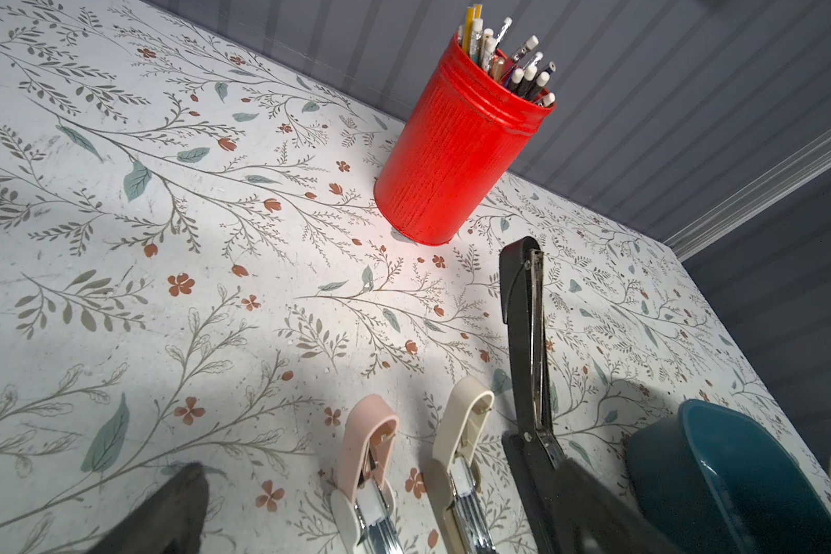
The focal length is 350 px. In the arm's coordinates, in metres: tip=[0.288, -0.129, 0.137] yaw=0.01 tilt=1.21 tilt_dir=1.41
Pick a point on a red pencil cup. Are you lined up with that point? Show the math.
Red pencil cup: pixel (457, 147)
Where the gripper would land if lowered vertically: (275, 542)
Gap right in the image ≈ 0.082 m
Gap up in the image ≈ 0.247 m
Image right, in the arm's axes = (cos(yaw), sin(yaw)) = (cos(0.01), sin(0.01)) = (1.000, 0.010)
Image up, in the arm's axes = (-sin(yaw), cos(yaw)) = (-0.010, 1.000)
Move = gap right * image right + gap up * image up = 0.082 * (1.000, 0.010) + 0.247 * (-0.010, 1.000) = (0.080, 0.248) m
Goal = tip + move = (0.288, -0.129) + (0.080, 0.248) = (0.368, 0.119) m
Length of the move = sqrt(0.080^2 + 0.248^2) = 0.261 m
Lined up (within 0.02 m)? 0.261 >= 0.02, so no
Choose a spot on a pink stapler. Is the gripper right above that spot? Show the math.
Pink stapler: pixel (369, 443)
Where the gripper would land if lowered vertically: (275, 542)
Gap right in the image ≈ 0.026 m
Gap up in the image ≈ 0.032 m
Image right, in the arm's axes = (cos(yaw), sin(yaw)) = (cos(0.01), sin(0.01)) = (1.000, 0.010)
Image up, in the arm's axes = (-sin(yaw), cos(yaw)) = (-0.010, 1.000)
Move = gap right * image right + gap up * image up = 0.026 * (1.000, 0.010) + 0.032 * (-0.010, 1.000) = (0.026, 0.032) m
Goal = tip + move = (0.288, -0.129) + (0.026, 0.032) = (0.314, -0.097) m
Length of the move = sqrt(0.026^2 + 0.032^2) = 0.041 m
Lined up (within 0.02 m)? 0.041 >= 0.02, so no
